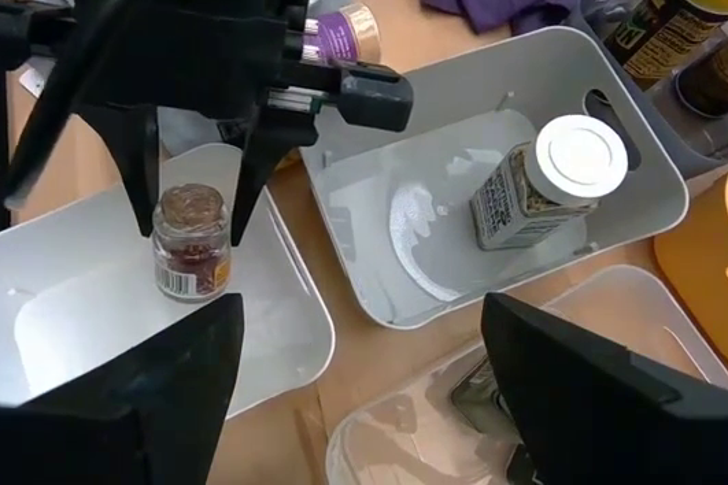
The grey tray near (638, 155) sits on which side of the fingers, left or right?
Right.
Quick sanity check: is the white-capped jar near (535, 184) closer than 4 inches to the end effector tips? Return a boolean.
False
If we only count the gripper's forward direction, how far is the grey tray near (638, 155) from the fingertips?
18.4 centimetres.
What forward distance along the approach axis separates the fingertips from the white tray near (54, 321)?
16.1 centimetres.
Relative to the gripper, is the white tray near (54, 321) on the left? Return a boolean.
True
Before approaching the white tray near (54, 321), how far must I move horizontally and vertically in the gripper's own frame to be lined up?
Left 19.3 centimetres, down 10.1 centimetres.
